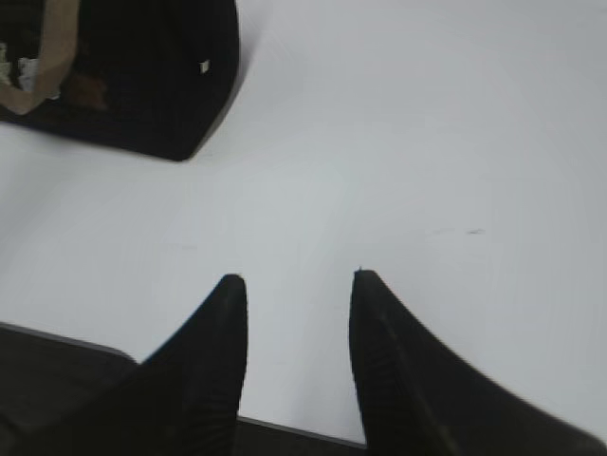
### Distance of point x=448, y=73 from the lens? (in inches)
Somewhere near 20.7 inches.

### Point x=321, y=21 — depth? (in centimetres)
58.2 centimetres from the camera.

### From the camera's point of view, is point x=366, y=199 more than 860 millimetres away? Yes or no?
No

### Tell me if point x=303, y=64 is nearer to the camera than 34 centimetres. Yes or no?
No

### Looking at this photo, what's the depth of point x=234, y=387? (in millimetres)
It's 98 millimetres away.

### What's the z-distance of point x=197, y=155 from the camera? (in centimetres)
Roughly 45.1 centimetres.

